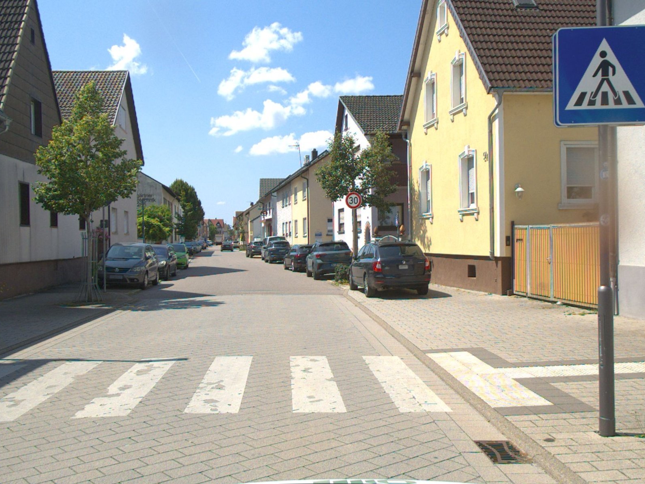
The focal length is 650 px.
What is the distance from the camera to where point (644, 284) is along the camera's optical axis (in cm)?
1170

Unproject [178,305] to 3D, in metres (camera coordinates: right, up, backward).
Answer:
(-3.82, -1.60, -17.40)

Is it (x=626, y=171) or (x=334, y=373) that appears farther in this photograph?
(x=626, y=171)

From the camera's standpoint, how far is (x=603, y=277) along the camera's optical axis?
43.3ft

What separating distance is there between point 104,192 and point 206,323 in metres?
7.04

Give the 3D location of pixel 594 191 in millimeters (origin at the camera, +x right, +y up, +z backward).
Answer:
(7366, 1305, -17524)

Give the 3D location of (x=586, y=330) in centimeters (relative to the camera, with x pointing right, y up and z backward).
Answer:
(431, -138, -1057)

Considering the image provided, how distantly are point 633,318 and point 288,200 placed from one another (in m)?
49.7

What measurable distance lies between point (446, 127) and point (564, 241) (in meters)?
7.15

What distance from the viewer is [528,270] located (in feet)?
53.7

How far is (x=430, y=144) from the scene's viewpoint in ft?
73.1

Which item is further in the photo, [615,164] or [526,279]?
[526,279]

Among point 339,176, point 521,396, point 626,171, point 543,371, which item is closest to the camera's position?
point 521,396

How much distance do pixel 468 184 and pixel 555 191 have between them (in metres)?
2.97

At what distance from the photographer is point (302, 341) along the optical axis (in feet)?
34.4

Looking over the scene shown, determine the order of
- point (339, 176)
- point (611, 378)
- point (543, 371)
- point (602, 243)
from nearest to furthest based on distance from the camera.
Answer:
point (611, 378) → point (543, 371) → point (602, 243) → point (339, 176)

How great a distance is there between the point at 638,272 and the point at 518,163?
582cm

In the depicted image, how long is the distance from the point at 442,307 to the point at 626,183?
15.4ft

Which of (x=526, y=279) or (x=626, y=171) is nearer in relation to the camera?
(x=626, y=171)

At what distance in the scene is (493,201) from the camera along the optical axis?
17.4 m

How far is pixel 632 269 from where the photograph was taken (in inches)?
477

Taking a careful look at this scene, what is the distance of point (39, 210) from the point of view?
21.3 meters

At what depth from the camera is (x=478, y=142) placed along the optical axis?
18.4 m
